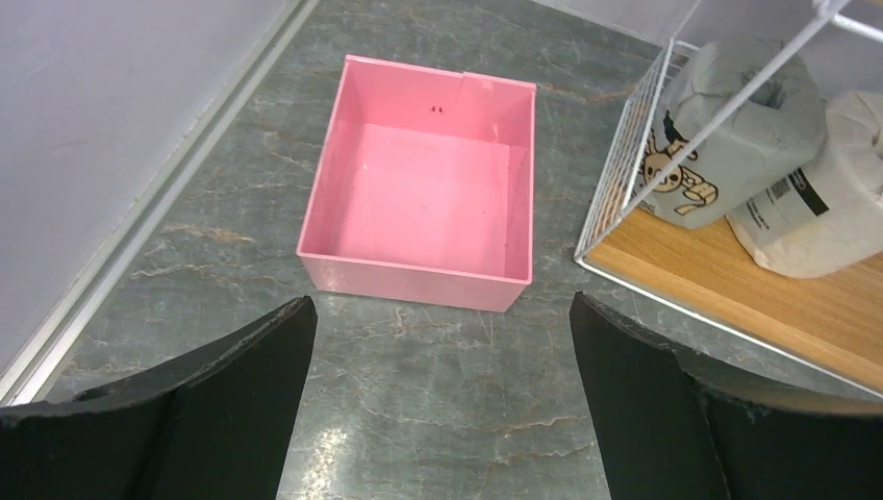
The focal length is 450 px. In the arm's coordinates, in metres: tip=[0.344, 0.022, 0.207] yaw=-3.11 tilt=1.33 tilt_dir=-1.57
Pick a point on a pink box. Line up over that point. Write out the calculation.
Pink box: at (418, 229)
Going straight down, the gripper lands at: (413, 394)
Offset right in the picture: about -0.001 m
Offset up in the picture: about 0.131 m
Picture right, in the arm's axes = (cos(yaw), sin(yaw)) = (cos(-3.11), sin(-3.11)) = (-1.000, -0.032)
Picture up, in the arm's axes = (-sin(yaw), cos(yaw)) = (0.032, -1.000)
Move = offset right * picture right + offset up * picture up = -0.001 * (-1.000, -0.032) + 0.131 * (0.032, -1.000) = (0.005, -0.131) m
New position = tip + move = (0.344, 0.022) + (0.005, -0.131) = (0.349, -0.109) m
Length of the move = sqrt(0.005^2 + (-0.131)^2) = 0.131 m
Lined up to begin with (within 0.02 m)? 0.131 >= 0.02, so no
